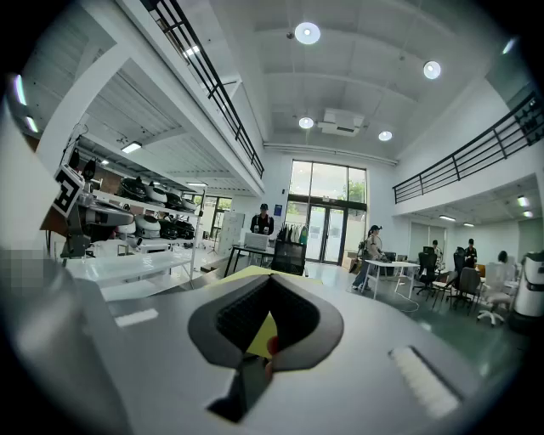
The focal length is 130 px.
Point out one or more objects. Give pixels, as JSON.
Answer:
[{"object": "yellow tablecloth", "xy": [260, 336]}]

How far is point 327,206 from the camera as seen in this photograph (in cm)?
494.0

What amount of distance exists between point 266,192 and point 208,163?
8.526ft

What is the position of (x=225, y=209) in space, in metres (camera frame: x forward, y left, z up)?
(5.545, 2.070, 0.142)

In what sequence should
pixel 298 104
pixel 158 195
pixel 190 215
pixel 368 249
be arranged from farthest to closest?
pixel 298 104, pixel 368 249, pixel 190 215, pixel 158 195

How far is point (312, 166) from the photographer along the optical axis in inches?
209.45

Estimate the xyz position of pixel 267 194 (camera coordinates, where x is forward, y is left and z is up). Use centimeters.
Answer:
(520.5, 20.1, 75.4)

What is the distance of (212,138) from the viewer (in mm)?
1845

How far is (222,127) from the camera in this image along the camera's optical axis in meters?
1.89

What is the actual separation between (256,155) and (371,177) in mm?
4828

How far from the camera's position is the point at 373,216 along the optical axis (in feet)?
14.39

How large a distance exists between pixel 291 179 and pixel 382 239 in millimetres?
4446

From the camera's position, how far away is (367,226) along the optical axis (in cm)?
445.7

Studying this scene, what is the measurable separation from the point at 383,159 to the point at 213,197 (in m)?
7.73

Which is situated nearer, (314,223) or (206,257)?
(206,257)

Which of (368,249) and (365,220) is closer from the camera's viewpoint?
(368,249)

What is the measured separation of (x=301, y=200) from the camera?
5.12 meters

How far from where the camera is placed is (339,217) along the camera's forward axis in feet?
15.92
